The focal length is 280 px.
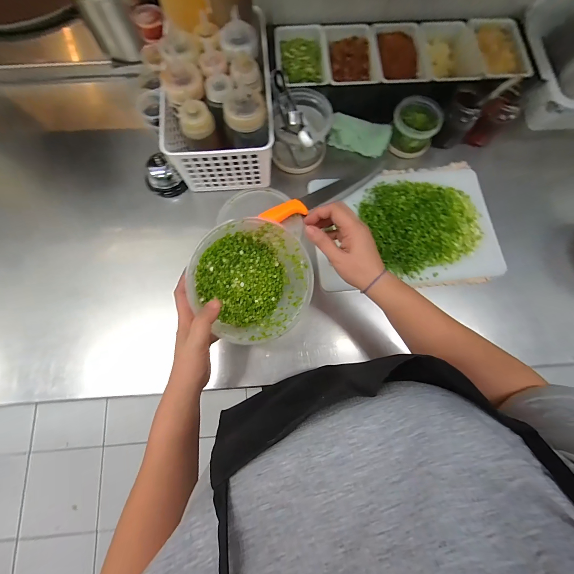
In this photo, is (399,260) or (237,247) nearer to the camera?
(237,247)

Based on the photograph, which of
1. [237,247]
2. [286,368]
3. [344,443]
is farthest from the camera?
[286,368]

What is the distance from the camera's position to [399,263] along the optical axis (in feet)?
1.567

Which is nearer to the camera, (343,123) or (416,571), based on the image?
(416,571)

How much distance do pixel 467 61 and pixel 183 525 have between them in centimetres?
81.0

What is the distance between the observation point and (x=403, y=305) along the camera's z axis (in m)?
0.334

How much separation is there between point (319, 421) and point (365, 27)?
68.0 centimetres

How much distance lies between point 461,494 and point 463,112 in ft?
1.952

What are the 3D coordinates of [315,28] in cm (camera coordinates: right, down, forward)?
(5.3, -48.3, 52.7)

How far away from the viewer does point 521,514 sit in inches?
5.66

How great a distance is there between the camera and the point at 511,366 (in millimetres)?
302

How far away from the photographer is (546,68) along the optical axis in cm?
49.1

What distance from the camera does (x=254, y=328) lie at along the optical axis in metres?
0.374

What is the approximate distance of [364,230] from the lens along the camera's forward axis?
335 millimetres

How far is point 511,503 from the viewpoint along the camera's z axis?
0.149 metres

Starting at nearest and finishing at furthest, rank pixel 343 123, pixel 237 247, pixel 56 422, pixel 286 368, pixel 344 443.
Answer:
pixel 344 443, pixel 237 247, pixel 286 368, pixel 343 123, pixel 56 422

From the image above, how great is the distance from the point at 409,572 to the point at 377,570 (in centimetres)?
1.5

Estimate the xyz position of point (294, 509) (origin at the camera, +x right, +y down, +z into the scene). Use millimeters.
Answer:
(4, 132, 167)

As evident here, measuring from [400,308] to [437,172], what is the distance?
37.1 cm

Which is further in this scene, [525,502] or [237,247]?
[237,247]

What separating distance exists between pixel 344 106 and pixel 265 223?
17.15 inches

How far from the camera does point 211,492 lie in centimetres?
18.1

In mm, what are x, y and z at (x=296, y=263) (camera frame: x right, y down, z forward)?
(13, -30, 369)
